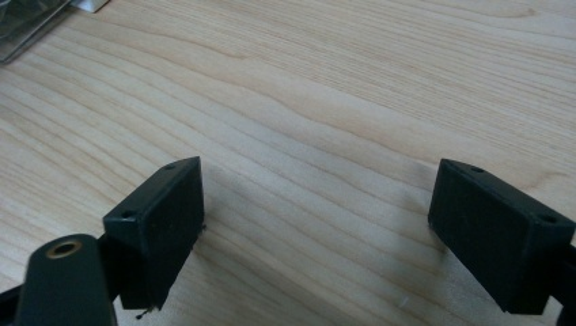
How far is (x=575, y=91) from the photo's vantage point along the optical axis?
0.453 ft

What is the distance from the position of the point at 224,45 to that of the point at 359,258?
0.127 m

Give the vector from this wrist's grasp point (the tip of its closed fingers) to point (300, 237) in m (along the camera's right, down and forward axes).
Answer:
(-0.004, 0.022, 0.000)

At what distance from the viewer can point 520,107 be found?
0.135 metres

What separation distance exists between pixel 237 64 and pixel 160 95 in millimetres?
41

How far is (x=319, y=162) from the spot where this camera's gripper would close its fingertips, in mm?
17

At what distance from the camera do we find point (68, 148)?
134mm

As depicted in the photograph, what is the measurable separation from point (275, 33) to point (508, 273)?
0.490 feet

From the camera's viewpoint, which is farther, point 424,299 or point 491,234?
point 424,299

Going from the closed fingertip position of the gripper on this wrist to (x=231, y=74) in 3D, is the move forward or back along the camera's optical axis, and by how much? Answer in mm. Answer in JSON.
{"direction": "forward", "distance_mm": 39}

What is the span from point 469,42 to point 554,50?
0.042 m

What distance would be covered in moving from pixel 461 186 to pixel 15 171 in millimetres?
175

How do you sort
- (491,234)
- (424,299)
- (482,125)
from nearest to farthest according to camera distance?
(491,234), (424,299), (482,125)

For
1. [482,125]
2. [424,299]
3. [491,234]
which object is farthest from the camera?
[482,125]

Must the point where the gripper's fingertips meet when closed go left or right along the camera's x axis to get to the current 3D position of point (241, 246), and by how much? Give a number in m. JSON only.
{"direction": "left", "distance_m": 0.026}

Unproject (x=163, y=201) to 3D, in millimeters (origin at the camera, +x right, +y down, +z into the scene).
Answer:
(-28, 9, 68)

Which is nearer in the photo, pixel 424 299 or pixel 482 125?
pixel 424 299

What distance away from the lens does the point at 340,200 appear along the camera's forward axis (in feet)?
0.391

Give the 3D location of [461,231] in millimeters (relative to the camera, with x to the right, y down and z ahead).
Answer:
(47, 19, 79)

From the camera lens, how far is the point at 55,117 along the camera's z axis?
14.0 centimetres

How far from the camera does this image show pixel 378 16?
16.8 centimetres

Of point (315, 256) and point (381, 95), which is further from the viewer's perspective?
point (381, 95)

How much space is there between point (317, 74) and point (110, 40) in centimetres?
11.8

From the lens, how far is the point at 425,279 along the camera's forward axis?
105 mm

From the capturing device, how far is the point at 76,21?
0.568 ft

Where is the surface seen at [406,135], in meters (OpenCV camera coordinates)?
(0.053, -0.012, 0.132)

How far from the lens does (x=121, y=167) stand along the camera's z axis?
0.130 m
